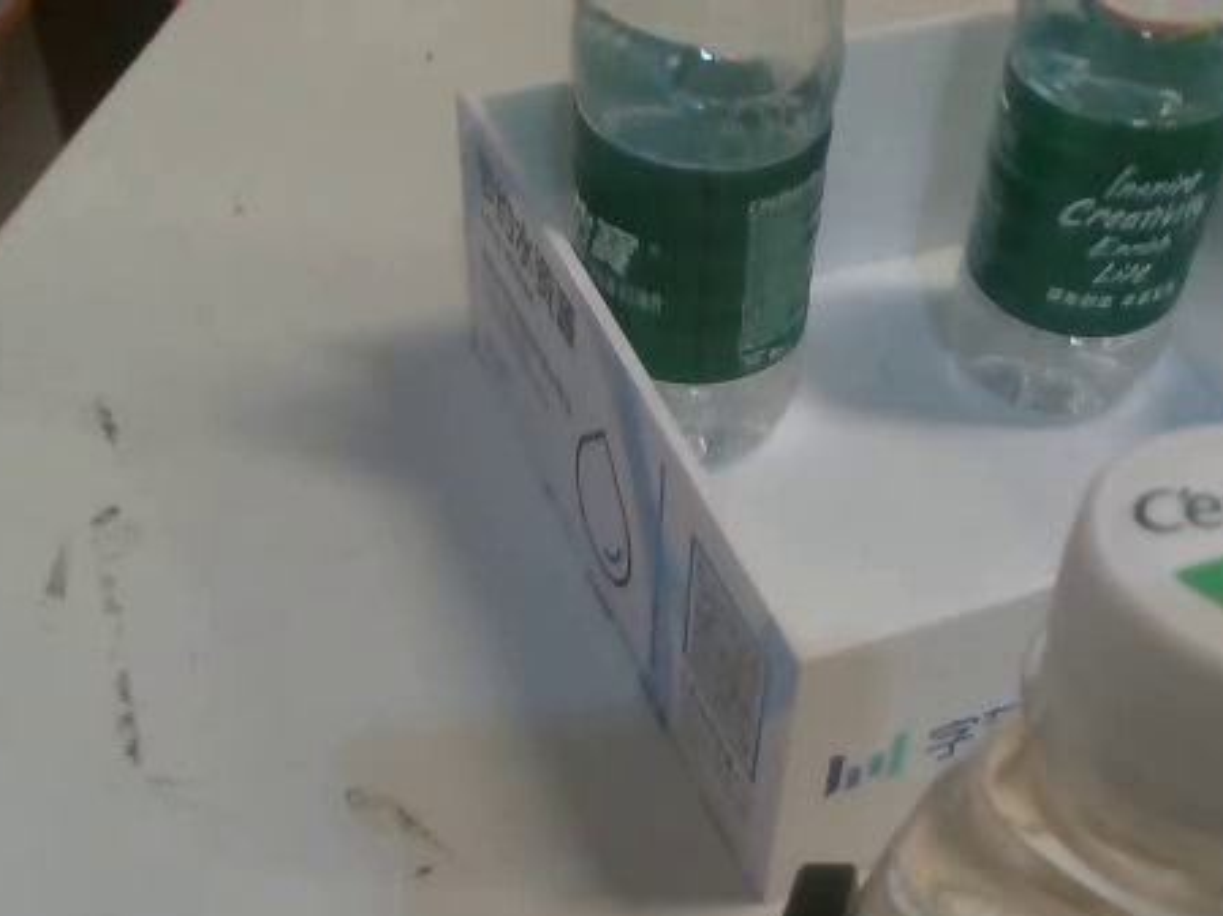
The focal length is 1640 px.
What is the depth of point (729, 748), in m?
0.335
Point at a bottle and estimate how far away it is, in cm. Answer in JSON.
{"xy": [702, 123], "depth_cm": 34.9}
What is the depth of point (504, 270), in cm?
40.4
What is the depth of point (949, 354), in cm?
46.9
